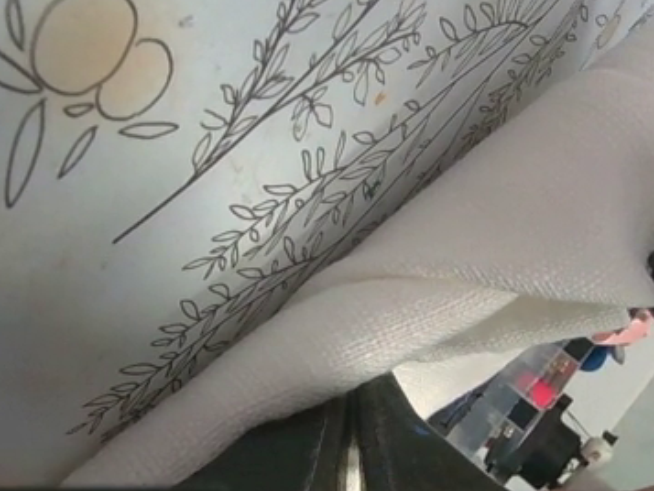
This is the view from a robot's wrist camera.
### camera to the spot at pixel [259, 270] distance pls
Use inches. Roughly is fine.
4

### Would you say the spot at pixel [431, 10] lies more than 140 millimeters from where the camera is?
no

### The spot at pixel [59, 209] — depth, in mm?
71

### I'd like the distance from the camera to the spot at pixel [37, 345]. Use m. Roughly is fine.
0.08

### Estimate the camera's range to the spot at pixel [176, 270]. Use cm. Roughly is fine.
9

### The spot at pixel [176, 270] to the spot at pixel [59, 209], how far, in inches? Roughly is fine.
1

